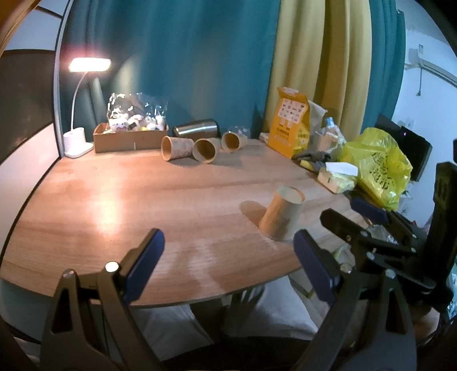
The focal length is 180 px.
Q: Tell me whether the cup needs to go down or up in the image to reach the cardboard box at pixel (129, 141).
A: up
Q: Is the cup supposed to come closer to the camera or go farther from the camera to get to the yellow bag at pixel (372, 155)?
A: farther
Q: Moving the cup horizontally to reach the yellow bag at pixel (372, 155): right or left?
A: right
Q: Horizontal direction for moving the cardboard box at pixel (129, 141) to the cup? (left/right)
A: right
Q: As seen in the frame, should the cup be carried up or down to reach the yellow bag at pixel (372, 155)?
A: up
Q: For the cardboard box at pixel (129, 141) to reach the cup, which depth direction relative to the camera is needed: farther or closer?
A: closer
